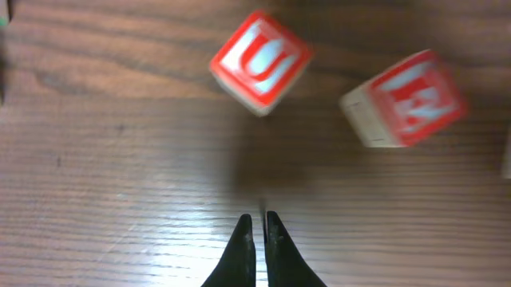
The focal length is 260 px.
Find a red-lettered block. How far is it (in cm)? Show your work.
Pixel: (261, 60)
Opposite edges: (231, 39), (290, 86)
Apparent span = sqrt((290 - 231)^2 + (86 - 39)^2) = 75 px
True span ≈ 3.1 cm
Depth = focal length * true span / apparent span = 260 * 3.1 / 75 = 10.7 cm
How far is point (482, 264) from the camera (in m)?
0.13
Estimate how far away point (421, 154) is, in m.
0.13
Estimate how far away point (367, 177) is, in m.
0.13
